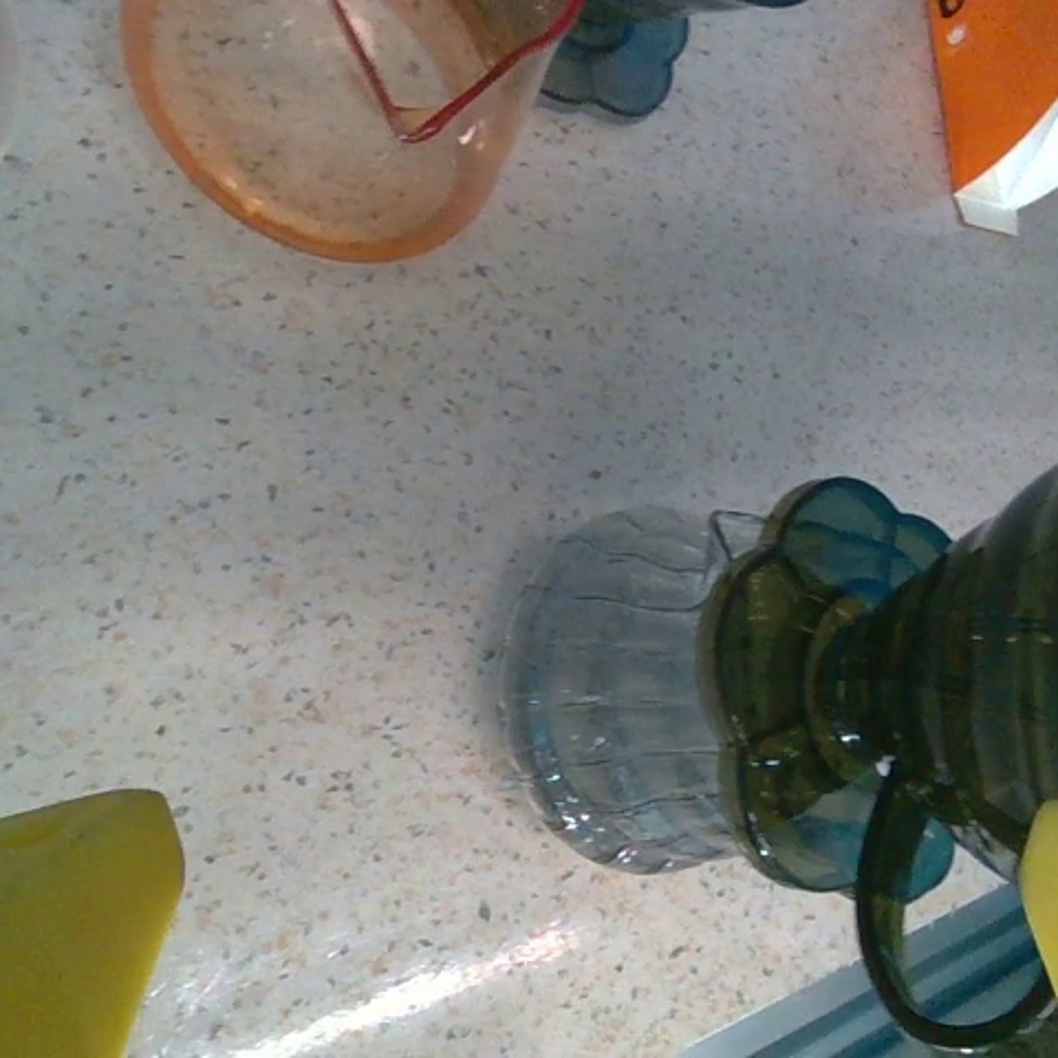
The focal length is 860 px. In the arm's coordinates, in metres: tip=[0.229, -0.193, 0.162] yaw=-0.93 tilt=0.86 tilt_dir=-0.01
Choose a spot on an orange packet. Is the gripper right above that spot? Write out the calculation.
Orange packet: pixel (1028, 89)
Spot straight below the gripper: (256, 747)
Offset right in the picture ≈ 0.302 m
Offset up in the picture ≈ 0.284 m
Picture right, in the arm's axes = (cos(yaw), sin(yaw)) = (cos(-0.93), sin(-0.93)) = (0.598, -0.802)
Picture up, in the arm's axes = (-sin(yaw), cos(yaw)) = (0.802, 0.598)
Move = offset right × picture right + offset up × picture up = 0.302 × (0.598, -0.802) + 0.284 × (0.802, 0.598) = (0.408, -0.072) m
Goal = tip + move = (0.229, -0.193) + (0.408, -0.072) = (0.637, -0.265) m
Distance to move = √(0.408² + (-0.072)²) = 0.414 m
Lined up (within 0.02 m)? 0.414 ≥ 0.02, so no
